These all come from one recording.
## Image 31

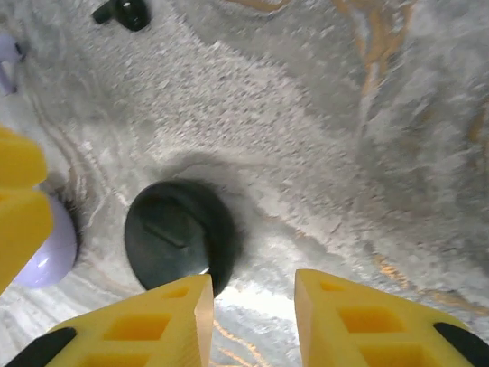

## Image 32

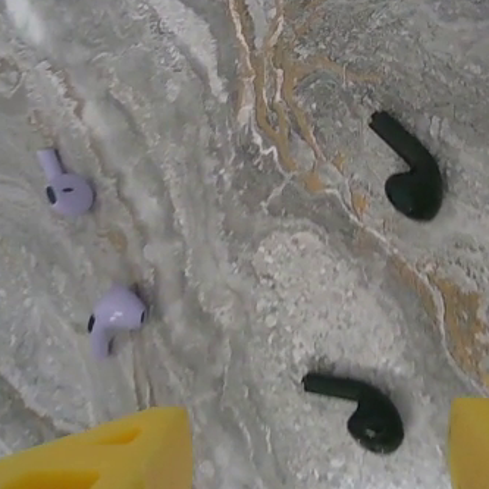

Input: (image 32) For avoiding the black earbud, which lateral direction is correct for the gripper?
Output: left
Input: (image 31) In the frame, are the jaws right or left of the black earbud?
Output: right
